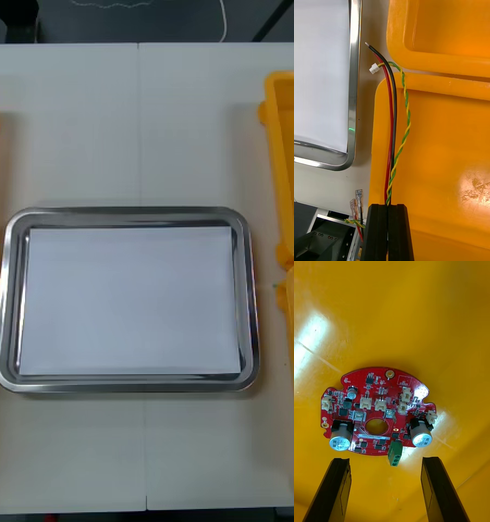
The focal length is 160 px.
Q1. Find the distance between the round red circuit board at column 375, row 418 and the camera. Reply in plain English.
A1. 5.2 inches or so.

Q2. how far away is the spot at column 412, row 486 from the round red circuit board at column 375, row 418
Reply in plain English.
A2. Around 4.1 inches.

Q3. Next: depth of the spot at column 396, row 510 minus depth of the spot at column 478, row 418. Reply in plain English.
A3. About 1.5 inches.

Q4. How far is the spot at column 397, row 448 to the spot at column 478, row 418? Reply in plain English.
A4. roughly 3.2 inches

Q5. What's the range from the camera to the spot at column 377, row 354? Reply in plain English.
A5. It's about 4.8 inches away.

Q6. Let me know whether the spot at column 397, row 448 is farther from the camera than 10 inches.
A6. no

